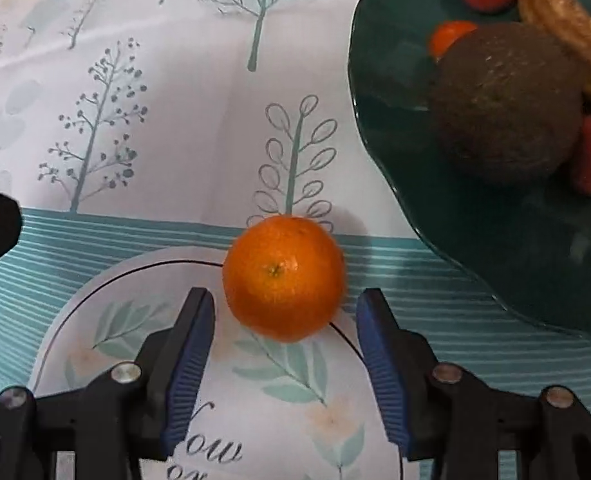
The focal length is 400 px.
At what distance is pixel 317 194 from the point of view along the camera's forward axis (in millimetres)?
174

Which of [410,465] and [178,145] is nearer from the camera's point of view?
[410,465]

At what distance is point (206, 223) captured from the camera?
182 mm

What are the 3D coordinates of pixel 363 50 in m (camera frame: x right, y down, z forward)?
(0.031, -0.085, 0.161)

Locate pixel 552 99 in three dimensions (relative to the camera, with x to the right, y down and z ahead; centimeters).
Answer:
(8.8, -4.5, 10.7)

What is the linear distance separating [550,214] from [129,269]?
7.73 inches

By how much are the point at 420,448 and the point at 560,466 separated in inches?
1.16

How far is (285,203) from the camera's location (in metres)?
0.176

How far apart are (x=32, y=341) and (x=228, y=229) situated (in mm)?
138

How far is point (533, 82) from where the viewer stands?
10.8 cm

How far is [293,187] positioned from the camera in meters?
0.177

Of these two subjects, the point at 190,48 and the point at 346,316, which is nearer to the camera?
the point at 346,316

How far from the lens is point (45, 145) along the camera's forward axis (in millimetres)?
223

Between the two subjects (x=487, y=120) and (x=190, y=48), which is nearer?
(x=487, y=120)

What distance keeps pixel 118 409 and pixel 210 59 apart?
0.199 m

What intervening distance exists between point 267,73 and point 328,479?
199 millimetres

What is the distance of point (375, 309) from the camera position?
107 mm

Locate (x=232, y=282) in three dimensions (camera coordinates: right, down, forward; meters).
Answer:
(-0.022, 0.015, 0.139)

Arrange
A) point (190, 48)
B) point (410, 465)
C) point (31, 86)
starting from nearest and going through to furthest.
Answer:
1. point (410, 465)
2. point (190, 48)
3. point (31, 86)

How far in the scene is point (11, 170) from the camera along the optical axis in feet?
0.742

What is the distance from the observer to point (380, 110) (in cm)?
15.3

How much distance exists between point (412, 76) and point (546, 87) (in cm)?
6.7

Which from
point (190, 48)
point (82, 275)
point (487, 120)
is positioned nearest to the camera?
point (487, 120)
